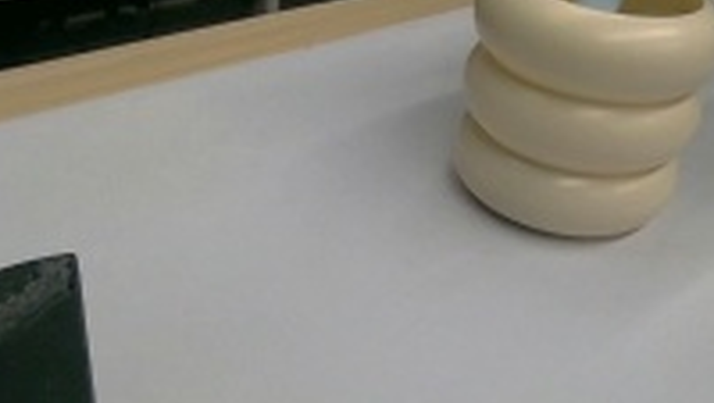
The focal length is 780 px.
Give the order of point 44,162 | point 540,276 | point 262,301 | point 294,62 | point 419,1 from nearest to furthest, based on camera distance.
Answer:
point 262,301, point 540,276, point 44,162, point 294,62, point 419,1

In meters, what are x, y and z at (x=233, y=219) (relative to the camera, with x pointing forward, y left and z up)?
(0.329, 0.051, -0.008)

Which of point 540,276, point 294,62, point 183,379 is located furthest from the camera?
point 294,62

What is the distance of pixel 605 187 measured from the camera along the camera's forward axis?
31.6 cm

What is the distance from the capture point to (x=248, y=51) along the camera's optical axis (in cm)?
52.1

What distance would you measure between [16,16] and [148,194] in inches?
73.93

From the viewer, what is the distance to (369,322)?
0.284 m

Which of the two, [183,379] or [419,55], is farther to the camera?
[419,55]

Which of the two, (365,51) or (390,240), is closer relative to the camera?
(390,240)

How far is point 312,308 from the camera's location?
287mm

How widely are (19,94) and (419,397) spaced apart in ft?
1.011

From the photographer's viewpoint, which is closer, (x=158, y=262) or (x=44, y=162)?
(x=158, y=262)

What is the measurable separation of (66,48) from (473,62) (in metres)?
1.837

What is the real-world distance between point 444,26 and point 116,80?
0.214 metres

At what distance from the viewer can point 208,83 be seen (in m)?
0.427

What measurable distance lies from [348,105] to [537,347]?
0.624 ft

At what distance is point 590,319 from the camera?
294 millimetres

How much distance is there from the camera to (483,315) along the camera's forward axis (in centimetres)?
29.2

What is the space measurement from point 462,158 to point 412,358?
0.109m

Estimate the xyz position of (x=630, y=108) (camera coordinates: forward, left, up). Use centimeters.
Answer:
(29.7, -10.6, 3.6)

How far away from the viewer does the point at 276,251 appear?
313mm

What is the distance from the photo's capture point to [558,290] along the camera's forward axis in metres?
0.308

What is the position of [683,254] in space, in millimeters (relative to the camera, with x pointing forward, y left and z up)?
(335, -145, -24)
